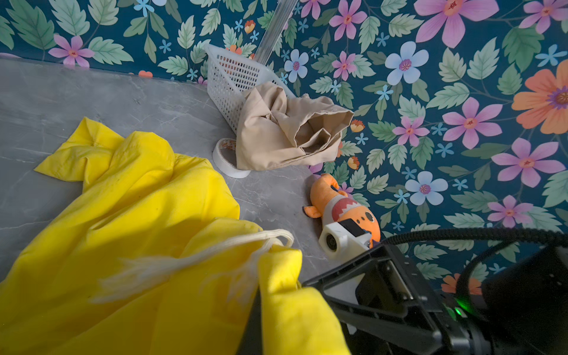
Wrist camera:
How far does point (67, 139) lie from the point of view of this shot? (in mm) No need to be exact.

about 281 millimetres

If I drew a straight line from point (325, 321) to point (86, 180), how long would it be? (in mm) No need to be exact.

about 293 millimetres

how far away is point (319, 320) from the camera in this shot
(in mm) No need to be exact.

about 67 millimetres

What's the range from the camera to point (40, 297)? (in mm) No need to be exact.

about 155 millimetres

